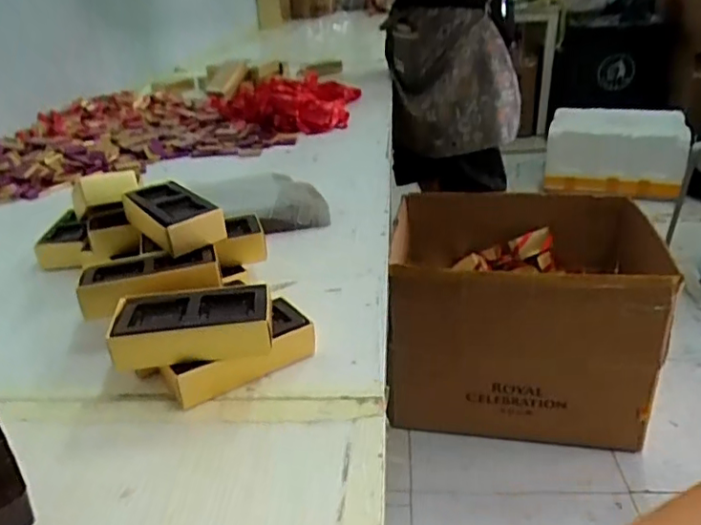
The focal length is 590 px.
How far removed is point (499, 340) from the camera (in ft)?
4.02

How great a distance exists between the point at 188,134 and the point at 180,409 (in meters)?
0.77

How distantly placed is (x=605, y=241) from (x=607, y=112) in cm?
135.8

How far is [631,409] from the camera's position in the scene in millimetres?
1295

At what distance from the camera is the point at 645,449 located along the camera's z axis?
1.30 m

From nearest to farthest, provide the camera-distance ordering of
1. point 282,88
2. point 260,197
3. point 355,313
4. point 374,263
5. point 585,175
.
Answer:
point 355,313 < point 374,263 < point 260,197 < point 282,88 < point 585,175

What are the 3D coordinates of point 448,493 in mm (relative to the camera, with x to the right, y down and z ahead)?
(209, 492, 1261)

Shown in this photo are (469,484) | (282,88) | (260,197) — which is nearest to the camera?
(260,197)

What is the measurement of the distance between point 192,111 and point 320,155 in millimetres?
370

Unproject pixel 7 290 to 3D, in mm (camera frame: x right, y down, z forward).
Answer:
(-373, 31, 642)

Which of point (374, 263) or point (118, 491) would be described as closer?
point (118, 491)

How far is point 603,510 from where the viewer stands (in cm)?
116.9

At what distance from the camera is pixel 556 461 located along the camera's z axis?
51.74 inches

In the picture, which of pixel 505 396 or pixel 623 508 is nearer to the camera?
pixel 623 508

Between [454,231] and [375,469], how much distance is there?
1.20 metres

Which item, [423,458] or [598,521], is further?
[423,458]

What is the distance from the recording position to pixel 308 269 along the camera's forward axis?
0.61 metres

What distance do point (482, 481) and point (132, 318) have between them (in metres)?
1.04

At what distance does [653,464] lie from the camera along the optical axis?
1263mm

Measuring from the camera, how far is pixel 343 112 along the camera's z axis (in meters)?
1.14

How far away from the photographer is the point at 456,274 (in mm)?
1160

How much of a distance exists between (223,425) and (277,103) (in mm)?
778

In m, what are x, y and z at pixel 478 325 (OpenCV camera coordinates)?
(0.263, 0.130, 1.210)
